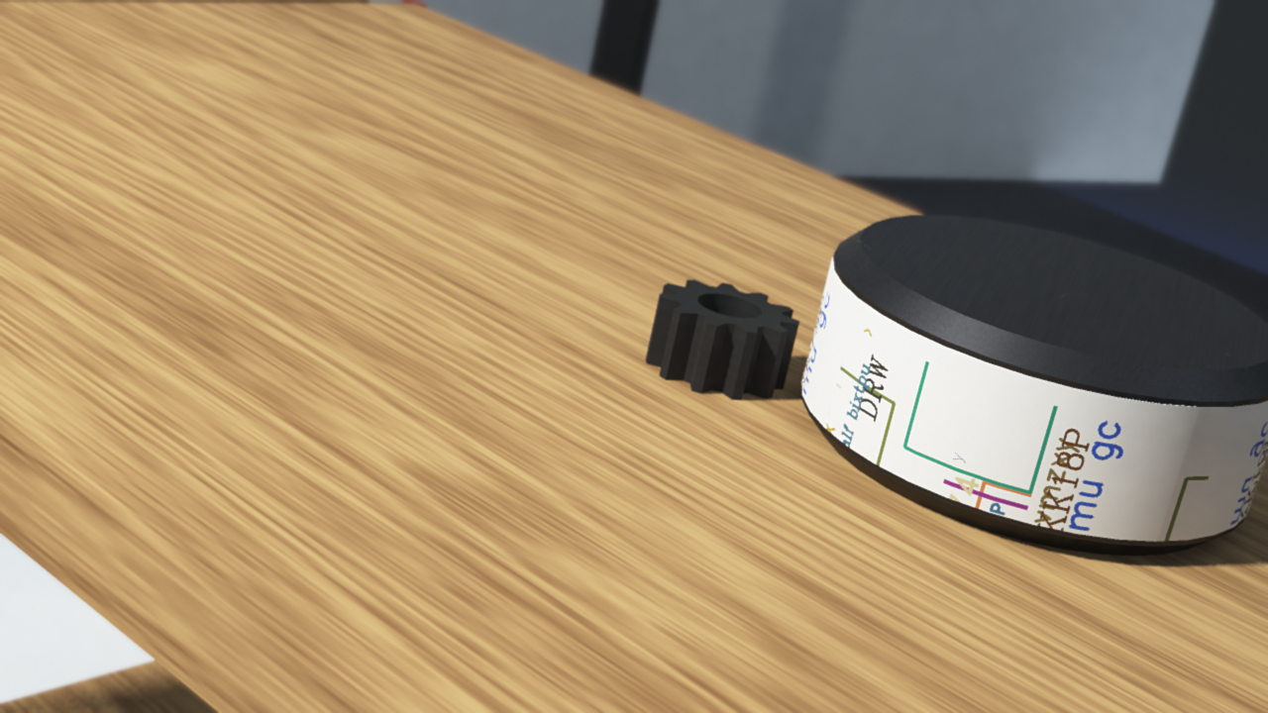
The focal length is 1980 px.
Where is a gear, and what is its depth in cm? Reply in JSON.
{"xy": [721, 340], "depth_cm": 37.1}
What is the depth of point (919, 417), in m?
0.336
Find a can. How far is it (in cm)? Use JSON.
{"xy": [1040, 384], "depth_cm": 32.5}
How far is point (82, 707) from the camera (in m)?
0.651
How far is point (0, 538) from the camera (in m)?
0.777
